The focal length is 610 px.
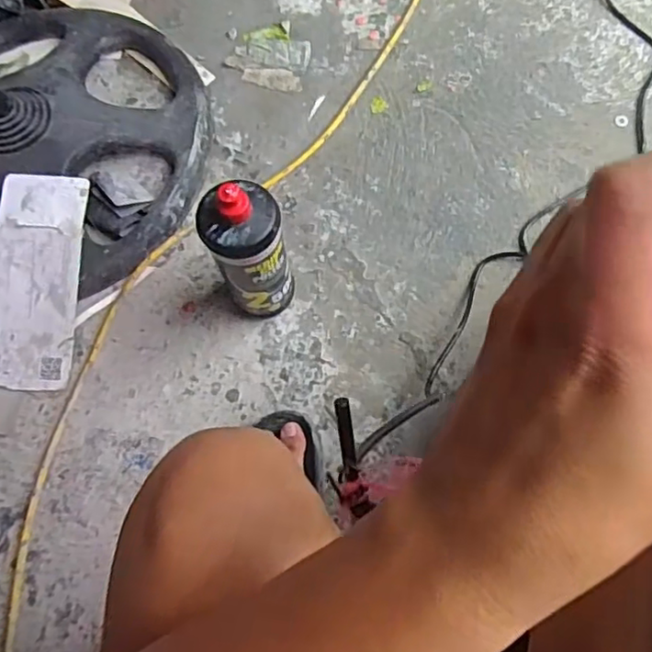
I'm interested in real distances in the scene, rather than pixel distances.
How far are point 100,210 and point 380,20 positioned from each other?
0.513 metres

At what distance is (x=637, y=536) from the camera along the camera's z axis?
0.160 m

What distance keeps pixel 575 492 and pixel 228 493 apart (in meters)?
0.182

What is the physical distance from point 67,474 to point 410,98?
0.684m

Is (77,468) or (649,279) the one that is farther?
(77,468)

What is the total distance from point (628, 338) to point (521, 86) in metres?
0.835

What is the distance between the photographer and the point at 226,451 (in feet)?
1.054

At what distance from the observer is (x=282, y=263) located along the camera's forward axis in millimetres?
688

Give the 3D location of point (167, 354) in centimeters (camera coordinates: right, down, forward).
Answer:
(-20.3, 3.3, 83.2)

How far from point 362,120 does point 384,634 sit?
2.627ft

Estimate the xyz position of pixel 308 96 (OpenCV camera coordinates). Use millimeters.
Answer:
(-26, -352, 913)

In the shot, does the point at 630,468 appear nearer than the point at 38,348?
Yes

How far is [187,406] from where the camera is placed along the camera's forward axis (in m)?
0.808

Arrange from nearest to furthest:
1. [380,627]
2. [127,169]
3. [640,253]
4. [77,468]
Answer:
[640,253]
[380,627]
[77,468]
[127,169]

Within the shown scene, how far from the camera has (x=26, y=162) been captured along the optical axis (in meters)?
0.856

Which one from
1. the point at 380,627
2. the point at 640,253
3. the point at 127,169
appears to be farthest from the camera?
the point at 127,169

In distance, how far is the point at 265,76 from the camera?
3.038ft

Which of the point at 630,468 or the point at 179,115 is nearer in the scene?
the point at 630,468

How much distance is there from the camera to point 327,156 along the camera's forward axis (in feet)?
2.893

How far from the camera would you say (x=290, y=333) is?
810 millimetres

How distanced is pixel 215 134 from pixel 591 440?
2.770ft

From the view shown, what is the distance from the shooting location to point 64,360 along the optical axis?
2.751 feet

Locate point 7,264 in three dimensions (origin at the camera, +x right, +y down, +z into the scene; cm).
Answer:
(-41.4, -8.4, 84.7)
